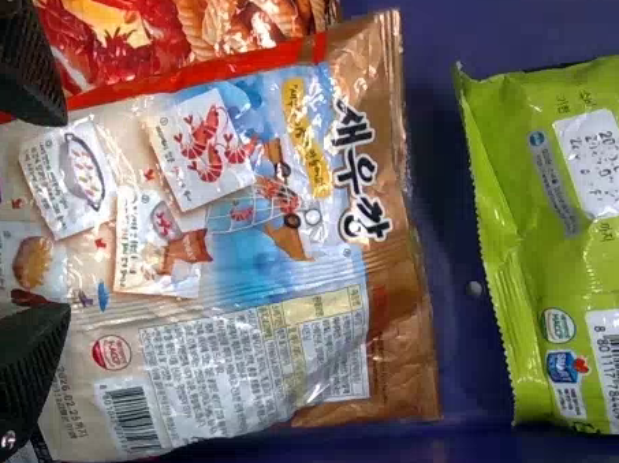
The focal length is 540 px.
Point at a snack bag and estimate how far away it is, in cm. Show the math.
Location: (249, 301)
Edges: (138, 83), (211, 437)
Size in pixels = sqrt((211 - 138)**2 + (437 - 83)**2) = 361 px
True size ~ 14.3 cm
Depth = focal length * true size / size in pixels = 540 * 14.3 / 361 = 21.4 cm
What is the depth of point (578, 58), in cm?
24.3
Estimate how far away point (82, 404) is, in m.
0.215
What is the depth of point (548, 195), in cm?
20.1
